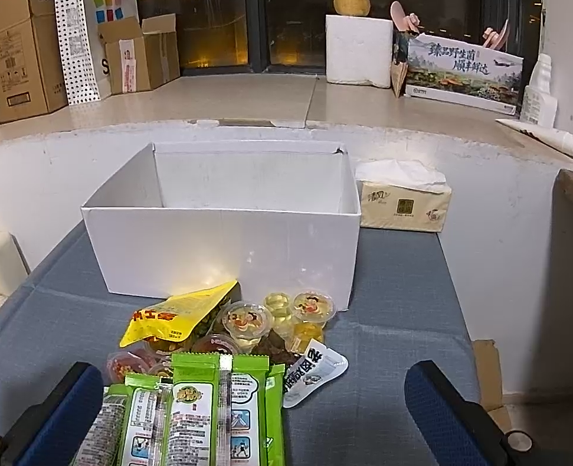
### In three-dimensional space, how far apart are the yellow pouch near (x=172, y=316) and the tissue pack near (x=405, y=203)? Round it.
approx 36cm

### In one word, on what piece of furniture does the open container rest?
Table

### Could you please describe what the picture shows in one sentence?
The picture shows an open white box on a grey-covered surface with green packets, a yellow pouch, small clear cups and a white sachet in front of it, a tissue pack beside it, and a ledge holding cardboard boxes and other items behind.

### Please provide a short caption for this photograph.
Packaged snacks beside an empty white box

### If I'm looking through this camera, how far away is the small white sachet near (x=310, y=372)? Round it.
About 30cm.

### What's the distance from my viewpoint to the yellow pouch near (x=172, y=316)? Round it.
I'd estimate 28cm.

